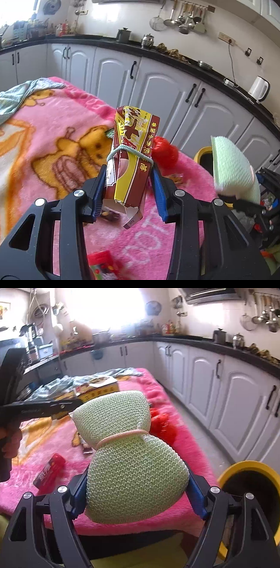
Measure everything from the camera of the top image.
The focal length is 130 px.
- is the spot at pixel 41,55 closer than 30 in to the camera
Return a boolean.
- false
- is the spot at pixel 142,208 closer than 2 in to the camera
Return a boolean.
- false
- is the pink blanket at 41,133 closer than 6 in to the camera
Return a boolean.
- false
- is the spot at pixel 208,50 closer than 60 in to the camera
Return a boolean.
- true
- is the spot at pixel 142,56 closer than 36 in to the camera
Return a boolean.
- true
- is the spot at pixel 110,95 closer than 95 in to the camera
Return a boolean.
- true
